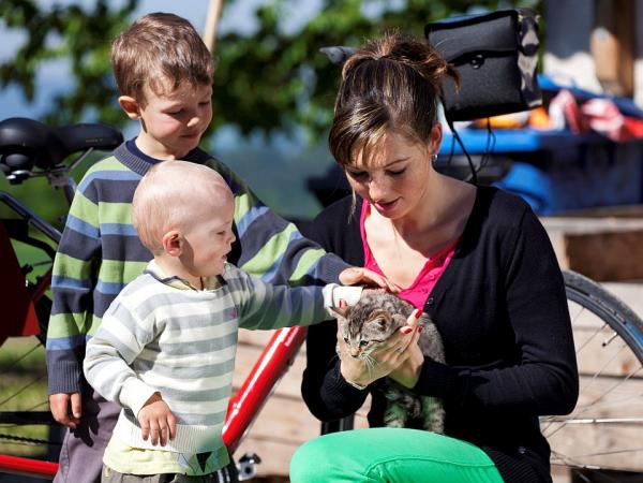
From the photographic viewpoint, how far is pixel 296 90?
54.7 feet

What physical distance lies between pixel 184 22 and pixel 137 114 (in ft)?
0.79

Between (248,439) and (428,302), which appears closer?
(428,302)

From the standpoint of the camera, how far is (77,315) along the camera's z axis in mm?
4816

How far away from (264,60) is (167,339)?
42.3 feet

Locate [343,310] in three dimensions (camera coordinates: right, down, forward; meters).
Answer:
(0.04, 0.13, 4.33)

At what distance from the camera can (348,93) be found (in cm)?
443

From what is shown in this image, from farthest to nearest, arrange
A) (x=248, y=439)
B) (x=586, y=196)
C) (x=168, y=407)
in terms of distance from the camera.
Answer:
(x=586, y=196), (x=248, y=439), (x=168, y=407)

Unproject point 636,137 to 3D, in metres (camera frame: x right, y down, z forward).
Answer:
(1.54, -0.51, 11.10)

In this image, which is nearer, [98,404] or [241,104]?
[98,404]

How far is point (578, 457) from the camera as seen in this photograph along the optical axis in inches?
249

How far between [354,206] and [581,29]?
25.5 feet

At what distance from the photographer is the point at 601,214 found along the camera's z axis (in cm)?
1103

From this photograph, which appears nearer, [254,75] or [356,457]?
[356,457]

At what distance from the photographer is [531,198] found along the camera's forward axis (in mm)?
10869

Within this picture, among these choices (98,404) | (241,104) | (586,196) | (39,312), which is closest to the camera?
(98,404)

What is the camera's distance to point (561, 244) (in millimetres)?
7394

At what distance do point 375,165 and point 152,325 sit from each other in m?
0.53

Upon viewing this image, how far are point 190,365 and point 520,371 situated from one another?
668 millimetres

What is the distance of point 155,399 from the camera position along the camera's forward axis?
408cm

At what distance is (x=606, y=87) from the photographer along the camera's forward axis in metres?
11.9

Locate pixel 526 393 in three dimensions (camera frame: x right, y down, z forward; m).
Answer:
(0.40, 0.29, 4.39)

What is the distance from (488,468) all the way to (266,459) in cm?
294
